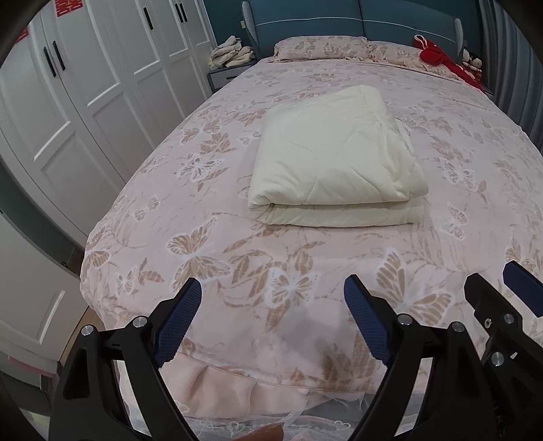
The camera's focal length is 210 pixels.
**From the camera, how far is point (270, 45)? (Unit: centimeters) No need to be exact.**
It's about 128 centimeters away.

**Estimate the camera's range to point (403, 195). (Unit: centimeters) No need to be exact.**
21 centimeters.

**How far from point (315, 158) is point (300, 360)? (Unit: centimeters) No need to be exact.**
Around 24 centimeters.

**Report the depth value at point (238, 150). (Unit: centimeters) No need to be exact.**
Estimated at 47 centimeters.

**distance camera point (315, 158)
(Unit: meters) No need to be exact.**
Estimated at 0.25 meters.

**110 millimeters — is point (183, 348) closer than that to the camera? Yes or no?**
No.

